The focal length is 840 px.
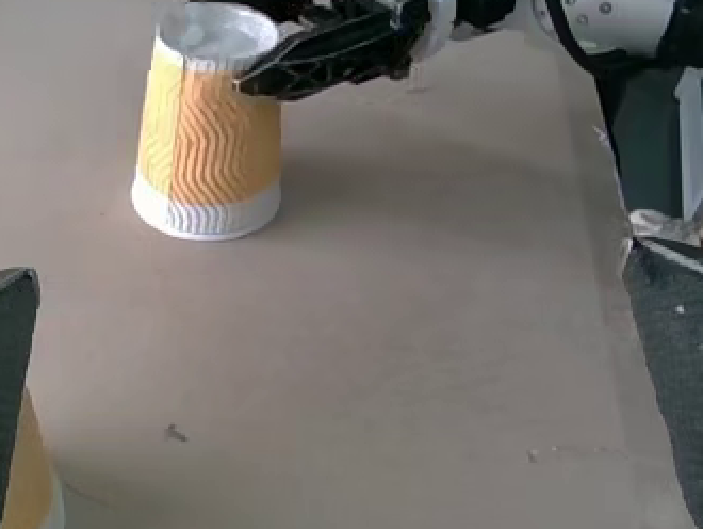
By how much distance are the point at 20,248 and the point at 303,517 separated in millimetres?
173

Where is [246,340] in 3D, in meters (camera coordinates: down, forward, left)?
(0.030, 0.331, 0.042)

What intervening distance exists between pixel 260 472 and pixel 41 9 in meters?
0.37

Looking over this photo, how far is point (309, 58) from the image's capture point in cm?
33.8

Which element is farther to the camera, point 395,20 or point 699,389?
point 395,20

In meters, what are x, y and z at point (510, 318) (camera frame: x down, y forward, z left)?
(0.023, 0.363, -0.066)

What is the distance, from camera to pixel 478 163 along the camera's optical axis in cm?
44.9

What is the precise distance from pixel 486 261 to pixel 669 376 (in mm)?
295

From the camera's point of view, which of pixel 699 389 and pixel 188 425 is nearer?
pixel 699 389

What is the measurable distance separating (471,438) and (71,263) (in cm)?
17.8

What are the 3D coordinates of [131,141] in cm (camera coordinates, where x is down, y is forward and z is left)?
(-6.3, 42.3, 11.3)

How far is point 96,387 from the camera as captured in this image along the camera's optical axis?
30.1 centimetres

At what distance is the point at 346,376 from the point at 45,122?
22.2cm

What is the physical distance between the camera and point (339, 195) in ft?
1.35

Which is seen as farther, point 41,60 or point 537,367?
point 41,60

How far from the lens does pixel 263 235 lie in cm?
38.1

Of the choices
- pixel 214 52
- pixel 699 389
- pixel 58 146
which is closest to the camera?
pixel 699 389

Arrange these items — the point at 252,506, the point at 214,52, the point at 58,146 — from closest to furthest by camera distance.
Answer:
the point at 252,506 → the point at 214,52 → the point at 58,146

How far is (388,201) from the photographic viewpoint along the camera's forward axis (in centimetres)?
41.4

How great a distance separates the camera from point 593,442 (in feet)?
1.05

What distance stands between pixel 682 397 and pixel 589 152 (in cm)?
39.6

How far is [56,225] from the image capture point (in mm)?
366

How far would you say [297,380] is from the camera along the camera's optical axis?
31.9cm
